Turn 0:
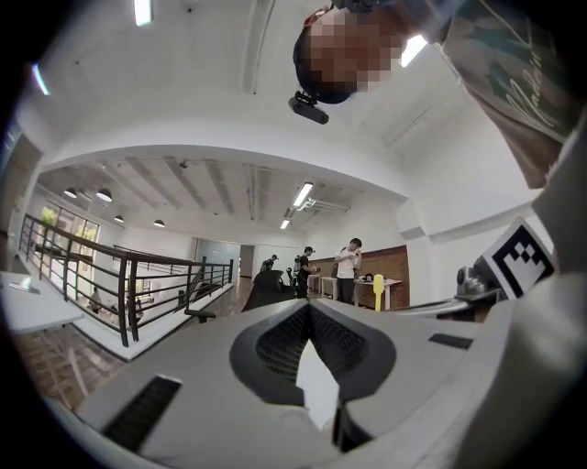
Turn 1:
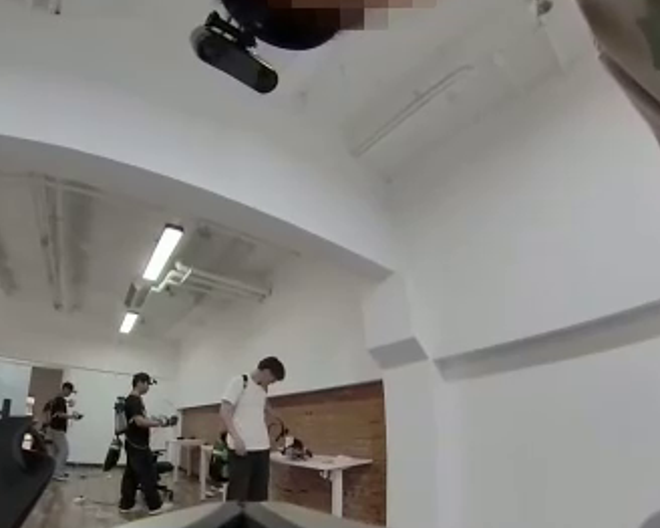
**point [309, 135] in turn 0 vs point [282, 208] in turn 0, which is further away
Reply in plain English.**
Of point [309, 135] in turn 0 and point [282, 208] in turn 0, the one sitting further away is point [282, 208] in turn 0.

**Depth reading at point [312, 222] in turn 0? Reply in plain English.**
The picture puts point [312, 222] in turn 0 at a depth of 5.37 m.

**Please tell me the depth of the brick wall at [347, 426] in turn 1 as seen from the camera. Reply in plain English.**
The camera sees the brick wall at [347, 426] in turn 1 at a depth of 2.30 m.

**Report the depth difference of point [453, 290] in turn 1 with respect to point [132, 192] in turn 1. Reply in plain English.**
Behind point [132, 192] in turn 1, at a greater camera distance, sits point [453, 290] in turn 1, by 0.79 m.

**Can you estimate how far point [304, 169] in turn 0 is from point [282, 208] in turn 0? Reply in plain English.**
Going straight from point [282, 208] in turn 0 to point [304, 169] in turn 0 covers 3.49 m.

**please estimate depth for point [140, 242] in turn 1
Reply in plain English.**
Judging by eye, point [140, 242] in turn 1 is 3.17 m from the camera.

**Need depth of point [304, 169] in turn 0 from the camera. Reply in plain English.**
The depth of point [304, 169] in turn 0 is 1.38 m.

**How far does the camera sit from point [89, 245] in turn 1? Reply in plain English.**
Seen from the camera, point [89, 245] in turn 1 lies at a depth of 3.00 m.

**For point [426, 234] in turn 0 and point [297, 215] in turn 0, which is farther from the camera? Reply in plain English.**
Of point [426, 234] in turn 0 and point [297, 215] in turn 0, the one farther from the camera is point [297, 215] in turn 0.

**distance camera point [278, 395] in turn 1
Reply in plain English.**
The range from the camera to point [278, 395] in turn 1 is 2.92 m.

